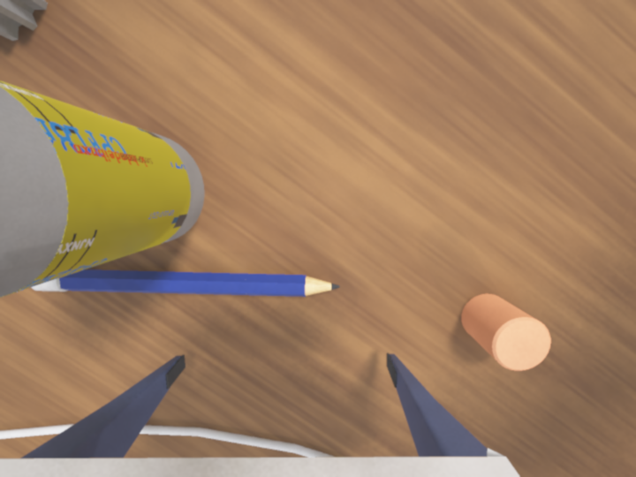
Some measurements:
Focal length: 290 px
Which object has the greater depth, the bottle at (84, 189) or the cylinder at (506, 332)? The cylinder.
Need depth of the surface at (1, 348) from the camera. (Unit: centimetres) About 15.5 cm.
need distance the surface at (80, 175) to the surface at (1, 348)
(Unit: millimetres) About 159 mm.
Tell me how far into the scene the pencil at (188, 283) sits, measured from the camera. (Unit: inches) About 5.4 in.
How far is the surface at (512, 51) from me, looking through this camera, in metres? About 0.128 m.
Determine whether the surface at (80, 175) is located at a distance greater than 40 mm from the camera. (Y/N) Y.
